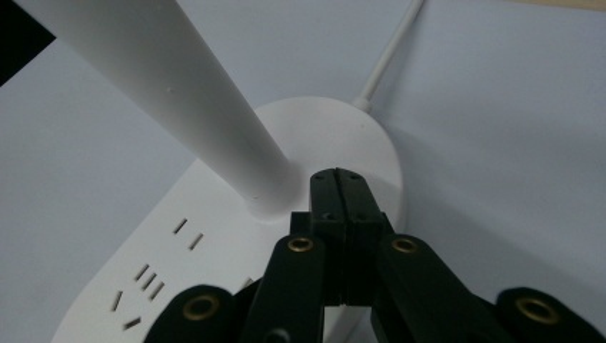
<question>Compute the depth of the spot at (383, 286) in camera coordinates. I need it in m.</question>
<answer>0.068 m</answer>
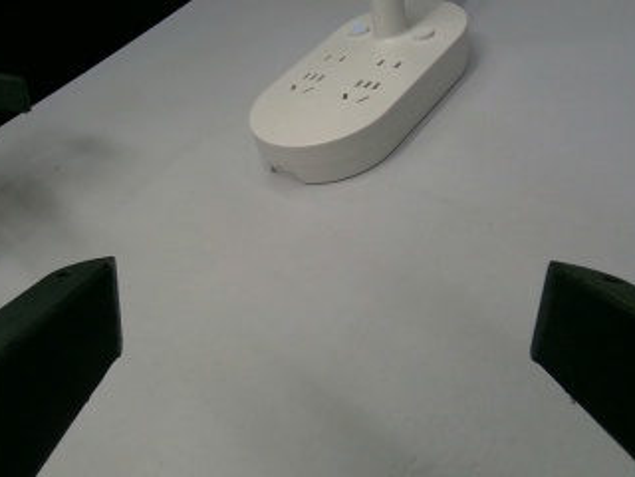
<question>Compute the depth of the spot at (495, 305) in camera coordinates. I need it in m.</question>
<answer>0.187 m</answer>
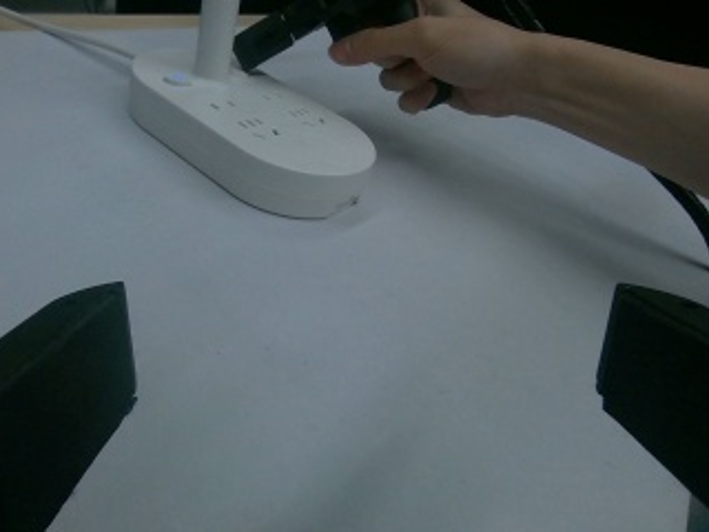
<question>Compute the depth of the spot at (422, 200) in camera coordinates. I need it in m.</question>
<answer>0.335 m</answer>
